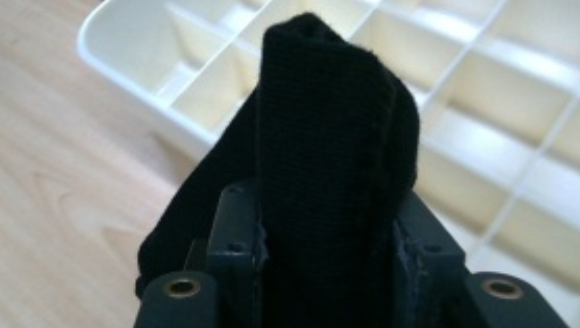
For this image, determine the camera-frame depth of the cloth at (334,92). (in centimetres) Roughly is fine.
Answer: about 8 cm
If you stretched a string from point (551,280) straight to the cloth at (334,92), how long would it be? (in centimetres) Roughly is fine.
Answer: about 20 cm
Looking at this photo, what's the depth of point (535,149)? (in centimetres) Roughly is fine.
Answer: about 26 cm
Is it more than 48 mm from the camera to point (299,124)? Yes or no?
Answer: yes
